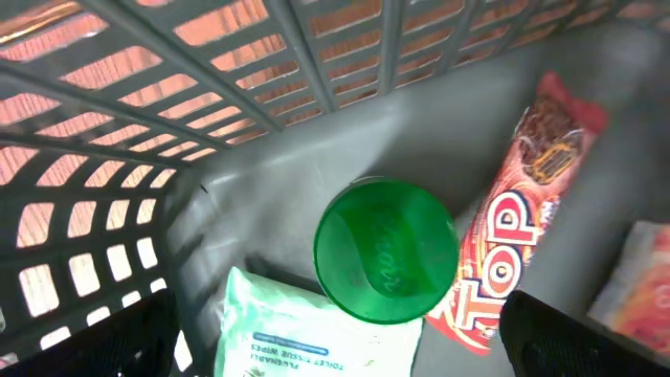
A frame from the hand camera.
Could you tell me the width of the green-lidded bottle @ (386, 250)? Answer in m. around 0.06 metres
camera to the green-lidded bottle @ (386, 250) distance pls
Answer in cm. around 15 centimetres
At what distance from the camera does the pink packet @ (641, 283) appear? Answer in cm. around 20 centimetres
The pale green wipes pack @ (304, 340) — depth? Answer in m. around 0.22 metres
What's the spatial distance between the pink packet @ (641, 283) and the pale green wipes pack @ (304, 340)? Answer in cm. around 21 centimetres
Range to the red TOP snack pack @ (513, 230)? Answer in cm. around 21 centimetres
